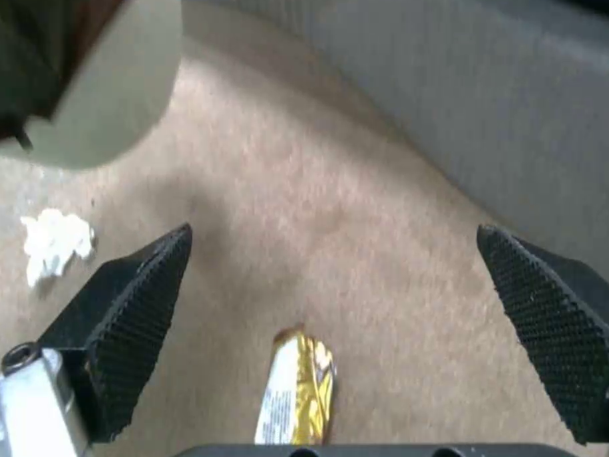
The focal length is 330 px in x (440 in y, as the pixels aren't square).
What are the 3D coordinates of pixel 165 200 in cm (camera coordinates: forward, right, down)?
(48.4, -20.6, -3.2)

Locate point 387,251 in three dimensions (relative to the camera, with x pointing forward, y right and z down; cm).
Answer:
(40.8, 10.5, 2.1)

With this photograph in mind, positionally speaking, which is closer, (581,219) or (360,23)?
(581,219)

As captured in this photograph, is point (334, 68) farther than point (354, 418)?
Yes

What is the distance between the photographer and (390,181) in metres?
0.461

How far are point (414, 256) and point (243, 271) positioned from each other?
0.213m

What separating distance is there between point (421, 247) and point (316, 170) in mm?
172

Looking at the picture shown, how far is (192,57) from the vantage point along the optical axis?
2.253ft

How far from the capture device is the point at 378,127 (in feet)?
1.683

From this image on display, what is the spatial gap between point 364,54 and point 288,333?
0.345 metres

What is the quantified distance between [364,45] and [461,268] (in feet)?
0.937

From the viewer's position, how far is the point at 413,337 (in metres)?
0.354

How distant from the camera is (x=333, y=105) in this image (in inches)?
21.75

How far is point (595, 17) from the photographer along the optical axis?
0.890 ft

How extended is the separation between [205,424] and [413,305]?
0.244 m

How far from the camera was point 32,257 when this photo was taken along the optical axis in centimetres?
45.5

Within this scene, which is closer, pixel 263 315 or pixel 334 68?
pixel 263 315

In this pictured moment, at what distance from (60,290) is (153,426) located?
0.699 feet

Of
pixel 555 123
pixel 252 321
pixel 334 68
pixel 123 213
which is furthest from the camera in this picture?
pixel 334 68

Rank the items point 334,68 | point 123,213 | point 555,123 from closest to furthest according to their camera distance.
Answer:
point 555,123
point 123,213
point 334,68

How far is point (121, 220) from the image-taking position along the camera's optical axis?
0.474 m

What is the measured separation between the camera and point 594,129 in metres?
0.276

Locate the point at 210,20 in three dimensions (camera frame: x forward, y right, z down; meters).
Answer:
(0.765, -0.222, -0.369)
